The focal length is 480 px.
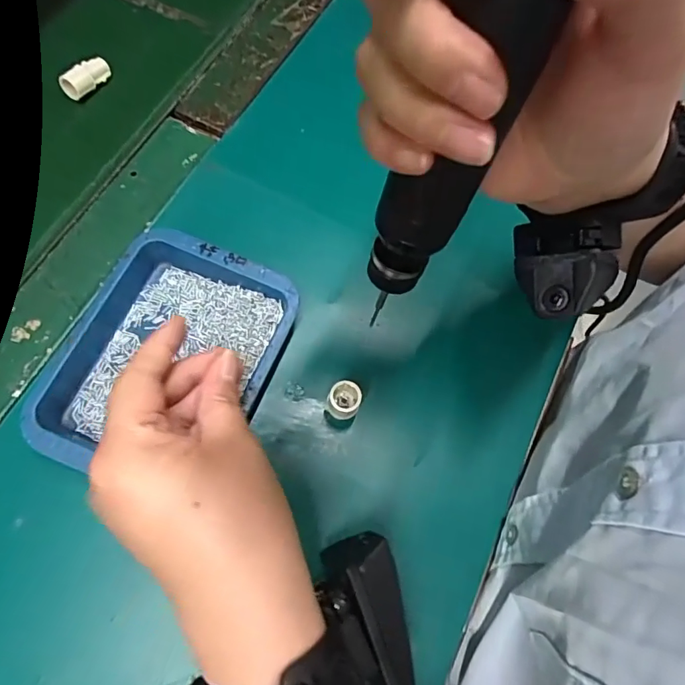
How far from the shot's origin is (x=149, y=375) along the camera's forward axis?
210mm

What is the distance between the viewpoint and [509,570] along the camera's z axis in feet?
0.881

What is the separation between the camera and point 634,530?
0.165 metres

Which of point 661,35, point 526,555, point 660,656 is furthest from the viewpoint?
point 526,555

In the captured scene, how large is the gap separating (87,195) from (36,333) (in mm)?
117

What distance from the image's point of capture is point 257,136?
1.245 feet

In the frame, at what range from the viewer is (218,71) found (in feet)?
1.336

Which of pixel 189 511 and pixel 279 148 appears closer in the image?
pixel 189 511

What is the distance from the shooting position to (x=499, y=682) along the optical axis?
0.861 ft

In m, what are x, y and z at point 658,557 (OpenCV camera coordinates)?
(0.100, 0.068, 0.154)

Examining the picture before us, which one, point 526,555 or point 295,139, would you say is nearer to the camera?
point 526,555

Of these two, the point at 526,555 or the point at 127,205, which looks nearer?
the point at 526,555

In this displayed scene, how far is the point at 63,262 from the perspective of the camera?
0.339 meters

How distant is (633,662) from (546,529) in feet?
0.358

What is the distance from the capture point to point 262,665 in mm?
171

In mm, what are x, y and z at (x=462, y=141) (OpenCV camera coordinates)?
(34, -57, 137)

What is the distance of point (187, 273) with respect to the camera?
335 mm

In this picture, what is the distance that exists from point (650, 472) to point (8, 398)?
0.344 m

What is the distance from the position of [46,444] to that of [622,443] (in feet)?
0.966

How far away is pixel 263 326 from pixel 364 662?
0.652ft

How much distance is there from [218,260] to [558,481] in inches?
9.56

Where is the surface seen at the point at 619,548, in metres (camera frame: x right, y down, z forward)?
(0.096, 0.071, 0.168)

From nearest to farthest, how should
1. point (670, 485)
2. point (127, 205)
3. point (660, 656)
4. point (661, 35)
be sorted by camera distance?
point (661, 35) < point (660, 656) < point (670, 485) < point (127, 205)
